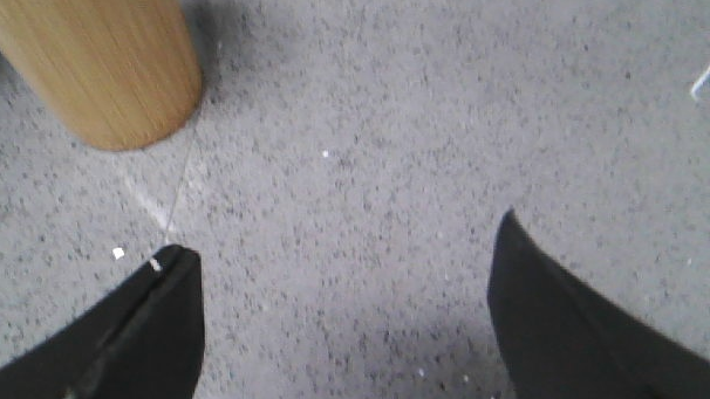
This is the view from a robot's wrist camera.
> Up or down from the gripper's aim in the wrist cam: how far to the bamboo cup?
up 1.3 in
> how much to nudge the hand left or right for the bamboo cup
left 3.9 in
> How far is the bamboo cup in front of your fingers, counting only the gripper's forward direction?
approx. 4.9 in
